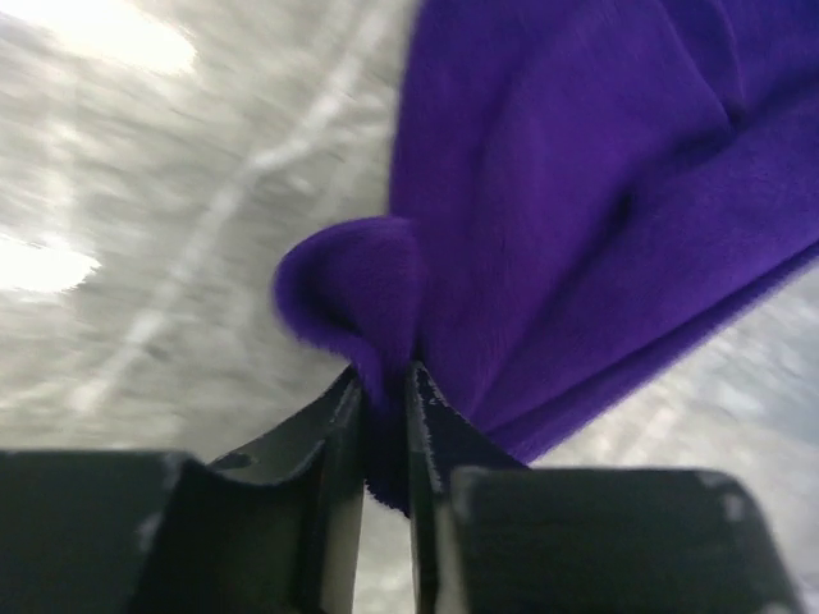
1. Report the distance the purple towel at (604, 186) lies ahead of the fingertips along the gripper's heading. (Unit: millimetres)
about 112 millimeters
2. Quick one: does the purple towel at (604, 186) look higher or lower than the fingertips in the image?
higher
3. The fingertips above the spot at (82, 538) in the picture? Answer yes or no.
yes
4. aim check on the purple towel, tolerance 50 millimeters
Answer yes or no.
no
